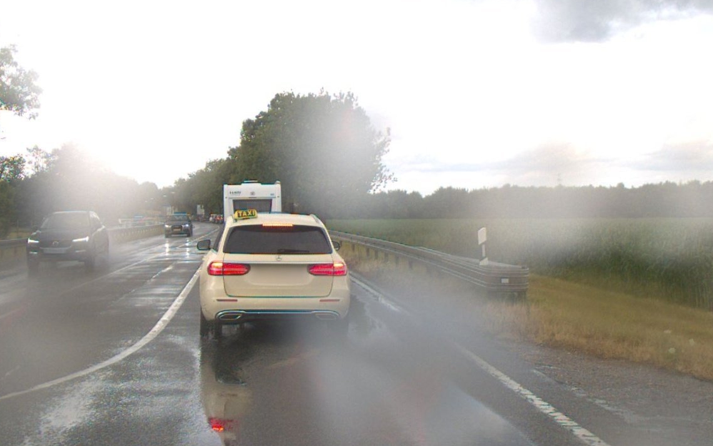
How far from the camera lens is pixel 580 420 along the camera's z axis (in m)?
7.61

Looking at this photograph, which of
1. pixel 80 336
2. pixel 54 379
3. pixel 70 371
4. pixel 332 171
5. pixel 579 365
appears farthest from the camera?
pixel 332 171

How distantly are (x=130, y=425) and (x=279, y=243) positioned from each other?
445cm

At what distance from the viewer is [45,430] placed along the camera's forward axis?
709 centimetres

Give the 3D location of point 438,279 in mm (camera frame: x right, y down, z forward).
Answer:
(1583, 1035, 19633)

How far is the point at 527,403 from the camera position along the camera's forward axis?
8176 millimetres

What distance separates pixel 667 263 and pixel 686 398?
698 inches

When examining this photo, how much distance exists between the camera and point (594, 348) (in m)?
11.4

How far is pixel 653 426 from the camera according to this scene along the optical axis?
7399mm

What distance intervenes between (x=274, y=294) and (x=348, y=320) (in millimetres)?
1030

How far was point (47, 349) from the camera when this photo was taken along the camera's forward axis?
1118 cm

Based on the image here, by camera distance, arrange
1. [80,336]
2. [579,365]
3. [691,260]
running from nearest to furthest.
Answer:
[579,365], [80,336], [691,260]

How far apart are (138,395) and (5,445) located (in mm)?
1893

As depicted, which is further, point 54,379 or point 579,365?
point 579,365

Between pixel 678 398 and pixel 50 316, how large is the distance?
965 centimetres

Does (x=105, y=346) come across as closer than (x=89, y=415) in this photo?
No

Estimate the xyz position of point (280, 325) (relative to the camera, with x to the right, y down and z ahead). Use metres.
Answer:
(-0.88, 1.13, 11.71)

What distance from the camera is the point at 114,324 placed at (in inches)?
545

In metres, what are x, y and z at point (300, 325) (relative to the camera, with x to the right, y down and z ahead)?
(-0.63, 1.10, 11.35)

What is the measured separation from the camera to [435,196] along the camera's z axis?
15.8 meters

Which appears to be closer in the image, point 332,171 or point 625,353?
point 625,353

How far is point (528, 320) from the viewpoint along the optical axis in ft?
42.8

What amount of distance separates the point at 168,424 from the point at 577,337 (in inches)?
236
